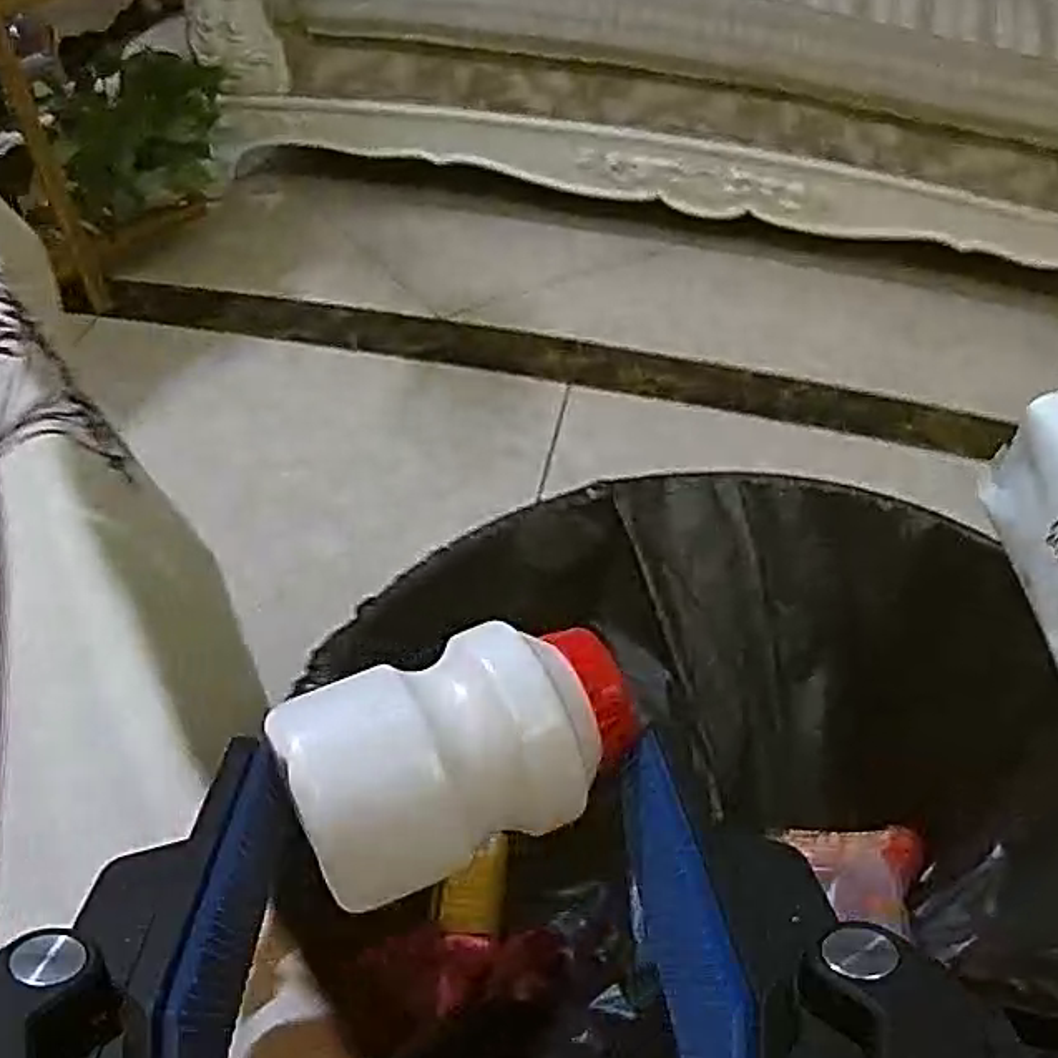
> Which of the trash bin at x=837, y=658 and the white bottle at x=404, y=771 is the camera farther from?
trash bin
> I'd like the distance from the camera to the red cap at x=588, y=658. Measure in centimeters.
11.7
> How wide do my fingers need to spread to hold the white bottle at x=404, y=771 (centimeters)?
2.0
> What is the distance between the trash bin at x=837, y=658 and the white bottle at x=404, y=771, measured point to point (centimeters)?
26.5
